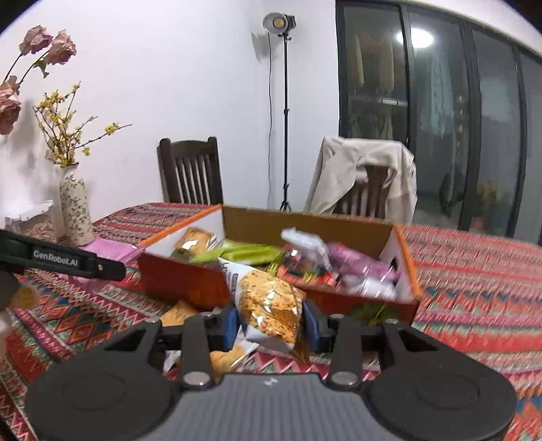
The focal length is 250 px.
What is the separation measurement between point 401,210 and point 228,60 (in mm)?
1269

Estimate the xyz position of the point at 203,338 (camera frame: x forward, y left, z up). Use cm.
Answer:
(7.7, 2.2, -3.1)

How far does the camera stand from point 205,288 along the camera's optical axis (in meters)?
0.261

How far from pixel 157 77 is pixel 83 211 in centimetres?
62.5

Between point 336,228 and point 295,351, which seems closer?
point 295,351

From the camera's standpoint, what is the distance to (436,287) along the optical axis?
1.067ft

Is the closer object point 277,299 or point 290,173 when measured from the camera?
point 277,299

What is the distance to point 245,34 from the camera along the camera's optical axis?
125.6 centimetres

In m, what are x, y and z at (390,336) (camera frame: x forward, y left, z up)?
(0.076, -0.041, -0.031)

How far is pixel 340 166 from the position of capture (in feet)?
3.903

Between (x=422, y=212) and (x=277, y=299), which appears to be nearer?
(x=277, y=299)

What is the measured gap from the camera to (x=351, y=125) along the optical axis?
183.2cm

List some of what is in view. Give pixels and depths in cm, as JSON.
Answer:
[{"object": "beige jacket", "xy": [371, 150], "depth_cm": 112.5}, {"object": "yellow-green pack", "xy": [251, 253], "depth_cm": 35.7}, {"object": "chip bag", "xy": [271, 305], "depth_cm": 12.0}]

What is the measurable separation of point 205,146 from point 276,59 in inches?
40.14

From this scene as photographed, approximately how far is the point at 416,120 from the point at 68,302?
2200mm

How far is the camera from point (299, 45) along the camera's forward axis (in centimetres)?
144.3

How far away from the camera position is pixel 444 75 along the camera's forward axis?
150.2cm

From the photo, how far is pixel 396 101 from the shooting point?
162.7 cm
